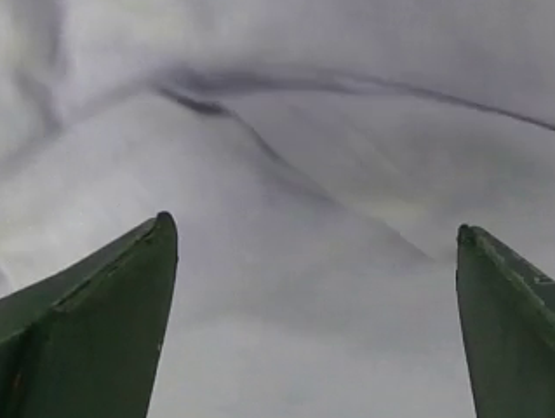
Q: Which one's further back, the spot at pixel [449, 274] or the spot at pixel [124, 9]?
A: I think the spot at pixel [449, 274].
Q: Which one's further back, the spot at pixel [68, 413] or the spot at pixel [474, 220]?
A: I think the spot at pixel [474, 220].
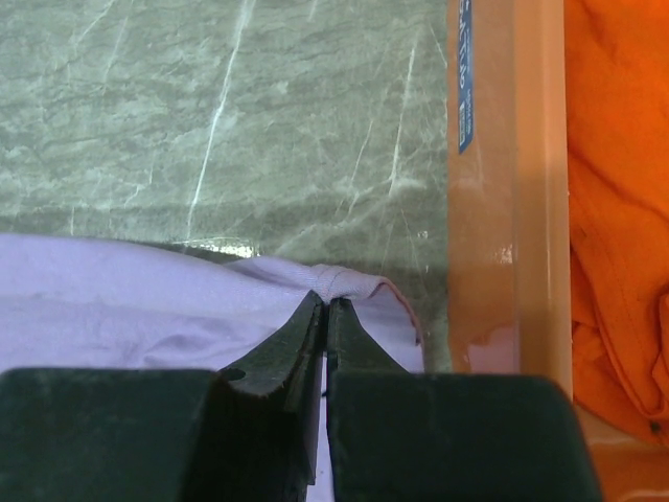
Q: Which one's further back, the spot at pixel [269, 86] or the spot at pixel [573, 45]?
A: I think the spot at pixel [269, 86].
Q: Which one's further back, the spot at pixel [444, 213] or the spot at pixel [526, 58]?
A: I think the spot at pixel [444, 213].
